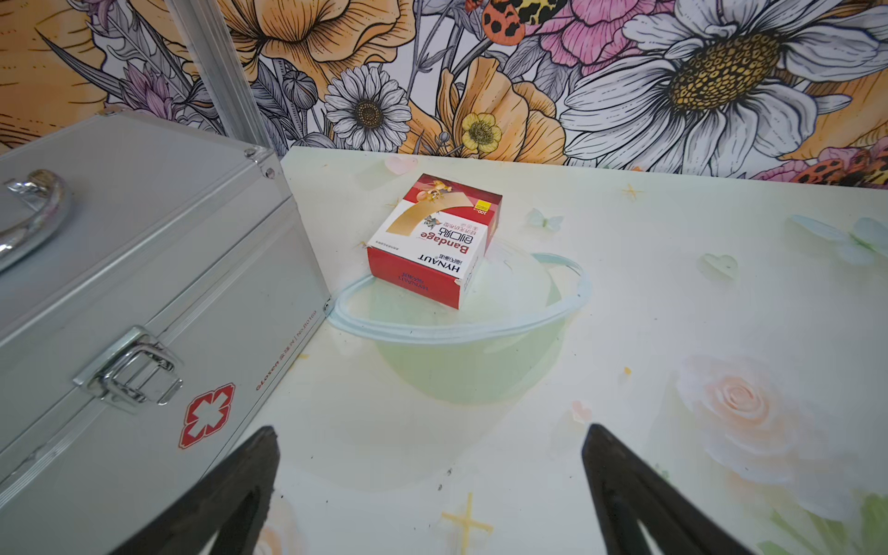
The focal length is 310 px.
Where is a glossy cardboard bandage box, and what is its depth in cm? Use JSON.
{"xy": [435, 241], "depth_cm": 31.2}
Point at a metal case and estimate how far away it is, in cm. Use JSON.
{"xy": [144, 264], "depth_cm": 14.8}
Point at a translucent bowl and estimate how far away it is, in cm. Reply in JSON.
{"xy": [578, 288], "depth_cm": 33.2}
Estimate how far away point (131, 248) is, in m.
0.144
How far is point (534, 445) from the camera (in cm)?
23.8
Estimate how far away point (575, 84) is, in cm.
39.9
